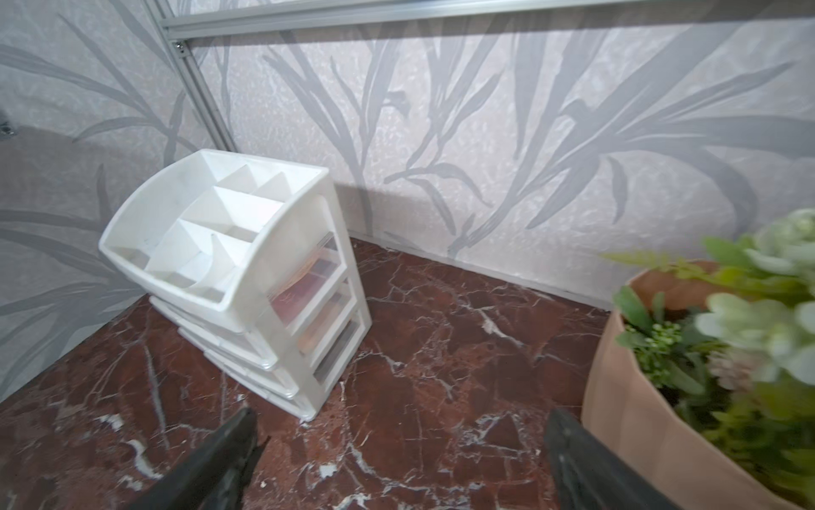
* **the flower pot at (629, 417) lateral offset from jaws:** 18.5 centimetres to the right
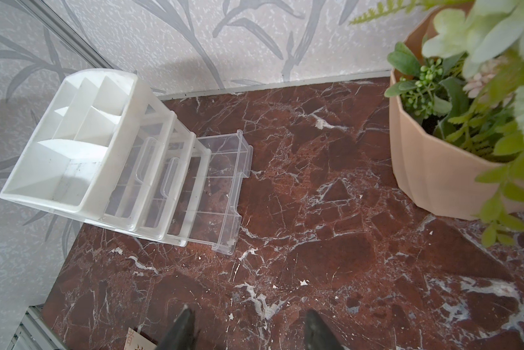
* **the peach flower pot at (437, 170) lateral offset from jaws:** 18.3 centimetres to the right
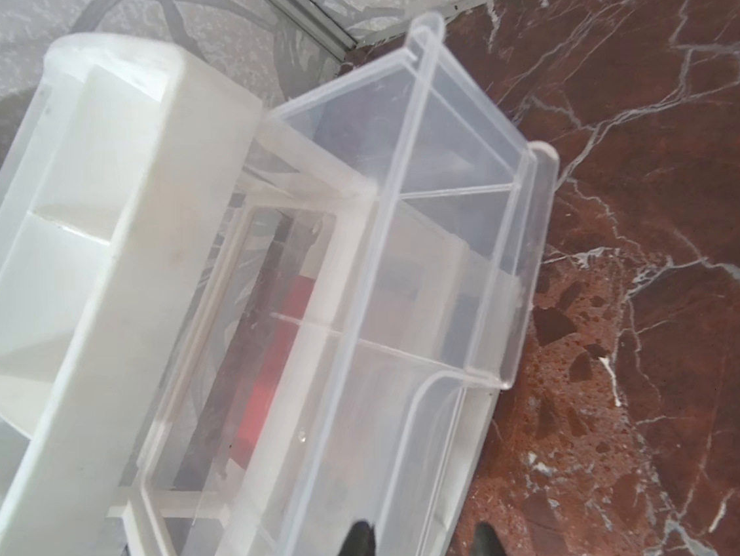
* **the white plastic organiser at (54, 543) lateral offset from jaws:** 12.0 centimetres to the left
